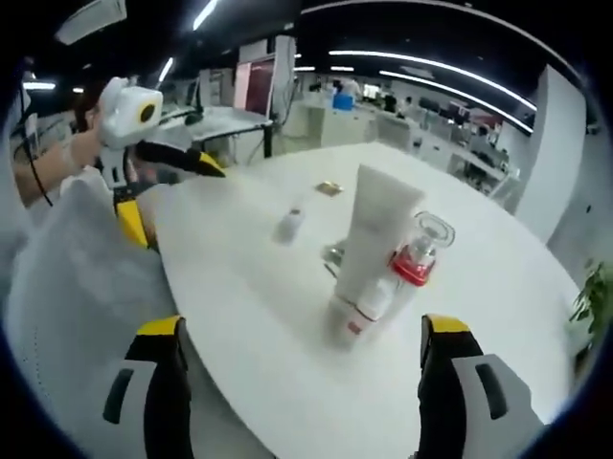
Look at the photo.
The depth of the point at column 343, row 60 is 334.5 centimetres.
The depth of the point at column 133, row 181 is 15.8 centimetres.
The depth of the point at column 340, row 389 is 17.3 centimetres.
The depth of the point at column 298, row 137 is 334.2 centimetres.
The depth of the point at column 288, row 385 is 17.5 centimetres.
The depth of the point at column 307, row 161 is 69.2 centimetres.
